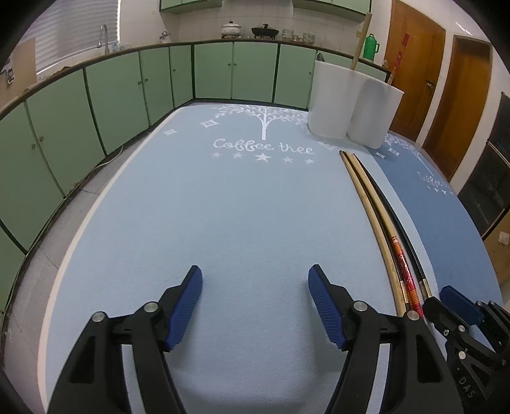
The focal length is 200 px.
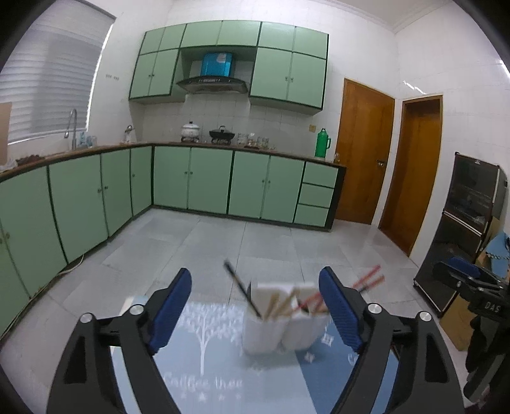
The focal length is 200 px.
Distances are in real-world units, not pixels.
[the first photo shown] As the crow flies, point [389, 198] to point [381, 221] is 2.2 in.
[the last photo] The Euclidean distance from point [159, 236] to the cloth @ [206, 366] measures 61.1 in.
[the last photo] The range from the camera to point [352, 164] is 95.2 in.
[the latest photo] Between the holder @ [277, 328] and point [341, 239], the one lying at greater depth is point [341, 239].
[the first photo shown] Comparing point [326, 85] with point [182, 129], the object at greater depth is point [182, 129].
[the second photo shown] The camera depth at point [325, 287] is 4.4 in.
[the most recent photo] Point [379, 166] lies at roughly 94.6 in from the camera.
